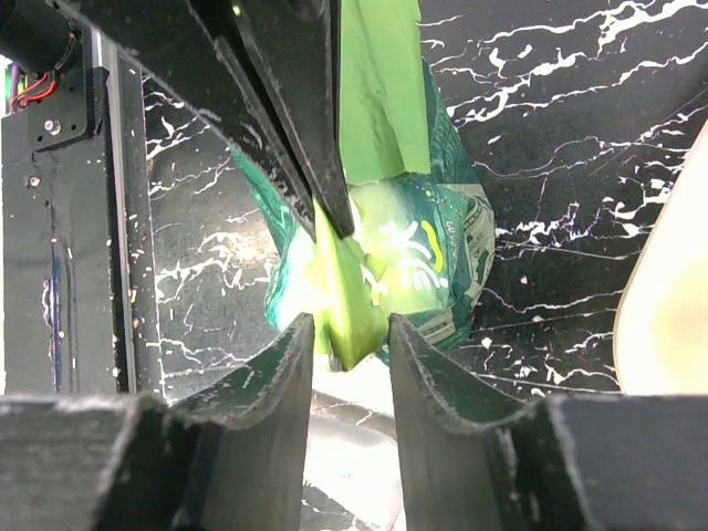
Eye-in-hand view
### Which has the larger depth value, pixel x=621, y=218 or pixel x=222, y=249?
pixel x=222, y=249

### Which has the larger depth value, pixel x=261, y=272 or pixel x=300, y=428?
pixel x=261, y=272

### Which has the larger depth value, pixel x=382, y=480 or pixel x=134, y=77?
pixel x=134, y=77

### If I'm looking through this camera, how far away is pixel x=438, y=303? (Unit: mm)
173 mm

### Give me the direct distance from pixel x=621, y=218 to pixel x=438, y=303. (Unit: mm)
182 mm

